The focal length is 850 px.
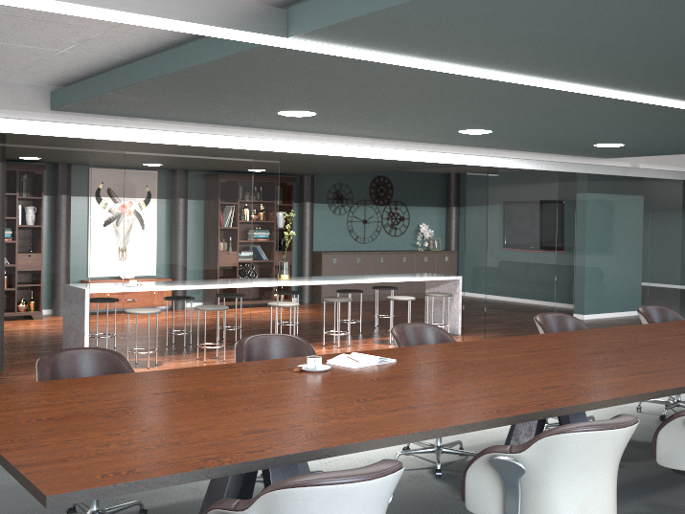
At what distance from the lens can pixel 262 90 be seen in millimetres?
4445

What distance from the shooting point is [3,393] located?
3.08 metres

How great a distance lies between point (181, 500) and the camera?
410 cm

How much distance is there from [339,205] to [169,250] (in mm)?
8200

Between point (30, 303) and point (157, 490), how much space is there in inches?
76.6

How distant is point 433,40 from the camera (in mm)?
3141

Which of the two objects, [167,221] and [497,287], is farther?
[497,287]

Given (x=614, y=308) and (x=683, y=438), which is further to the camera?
(x=614, y=308)

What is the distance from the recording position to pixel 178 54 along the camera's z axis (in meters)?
3.89

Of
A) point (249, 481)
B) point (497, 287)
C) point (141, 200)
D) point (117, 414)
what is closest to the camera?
point (117, 414)

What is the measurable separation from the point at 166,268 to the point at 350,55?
316cm

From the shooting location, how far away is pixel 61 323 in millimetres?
5695

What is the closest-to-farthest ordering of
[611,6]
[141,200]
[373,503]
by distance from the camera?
[373,503], [611,6], [141,200]

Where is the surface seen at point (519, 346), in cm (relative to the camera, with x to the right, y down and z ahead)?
(93, 47, 449)

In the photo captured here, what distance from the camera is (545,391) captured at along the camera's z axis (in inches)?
131

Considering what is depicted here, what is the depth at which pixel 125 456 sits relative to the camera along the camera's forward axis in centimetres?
232

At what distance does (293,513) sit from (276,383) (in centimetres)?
136

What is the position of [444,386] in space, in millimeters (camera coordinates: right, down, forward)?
(402, 512, 3391)

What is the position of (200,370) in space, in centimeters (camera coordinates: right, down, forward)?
(-60, 48, 362)

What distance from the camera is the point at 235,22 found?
3.00 metres

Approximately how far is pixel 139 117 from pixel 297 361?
2624 millimetres

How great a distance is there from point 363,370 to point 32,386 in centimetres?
135

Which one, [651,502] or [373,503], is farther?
[651,502]
